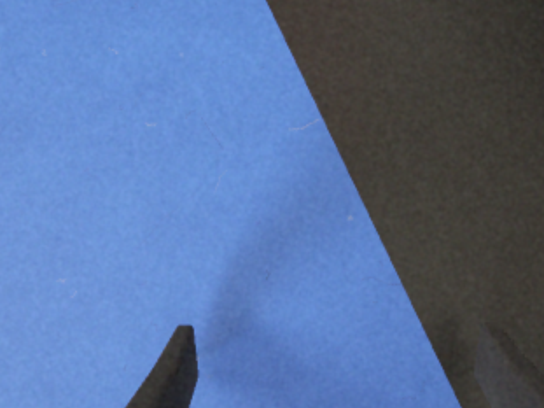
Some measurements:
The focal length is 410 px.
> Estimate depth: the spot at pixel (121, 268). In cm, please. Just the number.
14.0
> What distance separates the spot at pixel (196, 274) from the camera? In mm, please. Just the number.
138
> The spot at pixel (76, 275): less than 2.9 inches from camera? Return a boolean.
False
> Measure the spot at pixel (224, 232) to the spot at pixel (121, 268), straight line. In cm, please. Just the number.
3.5
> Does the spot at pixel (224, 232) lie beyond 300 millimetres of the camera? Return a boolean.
False
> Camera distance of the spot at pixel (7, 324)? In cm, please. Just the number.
13.8
